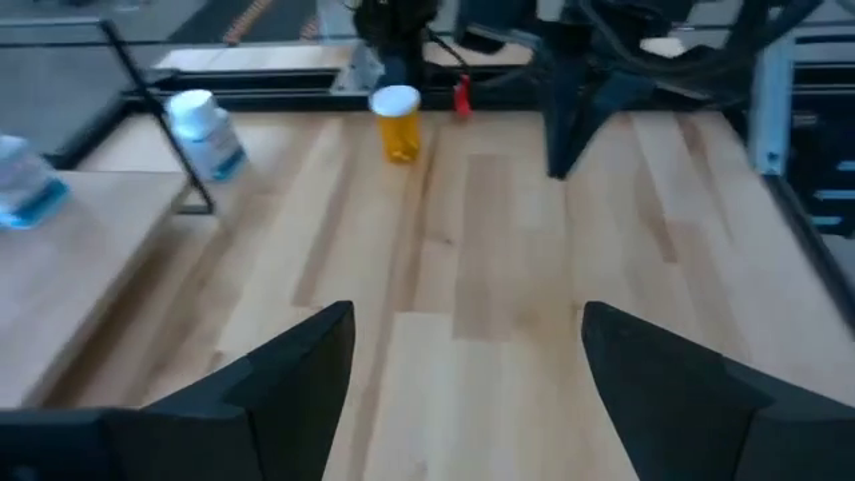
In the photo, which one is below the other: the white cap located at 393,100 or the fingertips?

the fingertips

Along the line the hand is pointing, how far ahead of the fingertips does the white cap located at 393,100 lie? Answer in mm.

347 mm

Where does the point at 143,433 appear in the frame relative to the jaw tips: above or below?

below

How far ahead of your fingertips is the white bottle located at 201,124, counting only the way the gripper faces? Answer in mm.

326 mm

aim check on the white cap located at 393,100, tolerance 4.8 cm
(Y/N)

N

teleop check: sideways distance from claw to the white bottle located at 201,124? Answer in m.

left 0.231 m

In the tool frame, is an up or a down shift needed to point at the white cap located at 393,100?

up

